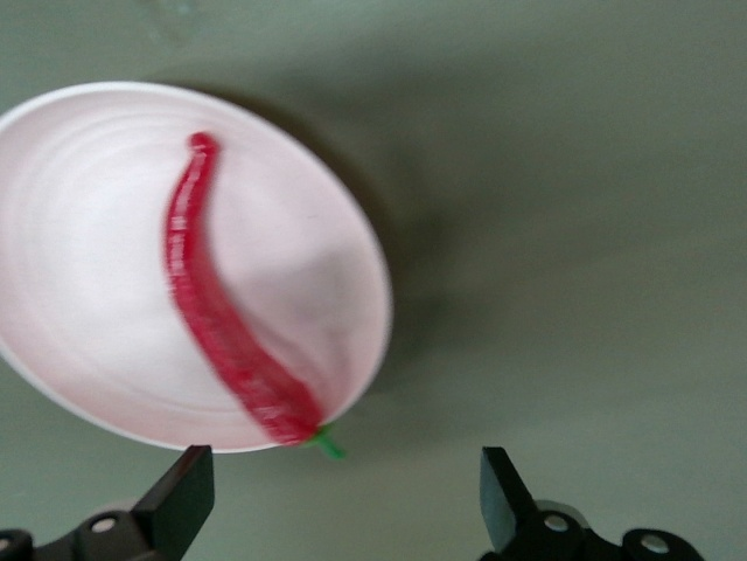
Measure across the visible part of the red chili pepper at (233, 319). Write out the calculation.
True size ≈ 14.1 cm
Opposite edges: (180, 182), (281, 443)
Size in the image = √((281 − 180)² + (443 − 182)²) = 280 px
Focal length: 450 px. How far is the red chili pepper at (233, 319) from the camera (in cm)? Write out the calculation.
Depth = focal length × true size / size in the image = 450 × 14.1 / 280 = 22.7 cm
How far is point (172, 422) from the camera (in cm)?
25.9
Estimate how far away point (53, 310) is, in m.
0.230
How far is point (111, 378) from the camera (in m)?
0.250
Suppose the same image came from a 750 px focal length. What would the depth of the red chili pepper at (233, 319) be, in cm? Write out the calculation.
Depth = focal length × true size / size in the image = 750 × 14.1 / 280 = 37.8 cm
